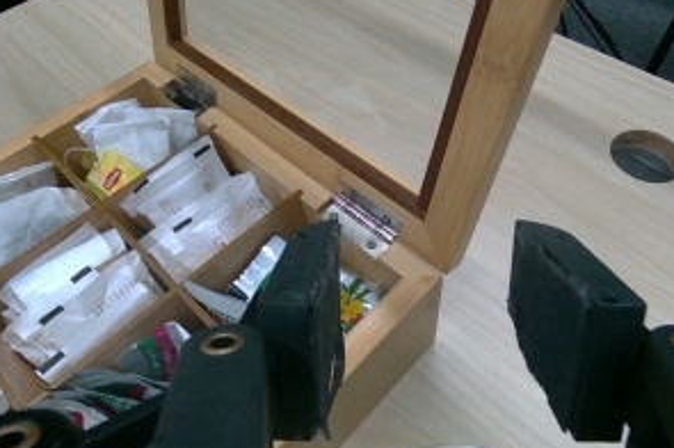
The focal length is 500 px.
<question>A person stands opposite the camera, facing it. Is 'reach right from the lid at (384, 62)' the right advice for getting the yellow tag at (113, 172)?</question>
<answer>Yes.</answer>
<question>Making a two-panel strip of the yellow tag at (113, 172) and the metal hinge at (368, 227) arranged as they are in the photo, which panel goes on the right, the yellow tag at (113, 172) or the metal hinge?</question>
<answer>The metal hinge.</answer>
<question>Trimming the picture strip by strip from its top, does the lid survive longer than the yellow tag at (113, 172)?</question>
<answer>No.</answer>
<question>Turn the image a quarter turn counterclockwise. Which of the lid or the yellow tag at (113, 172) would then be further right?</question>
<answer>The yellow tag.</answer>
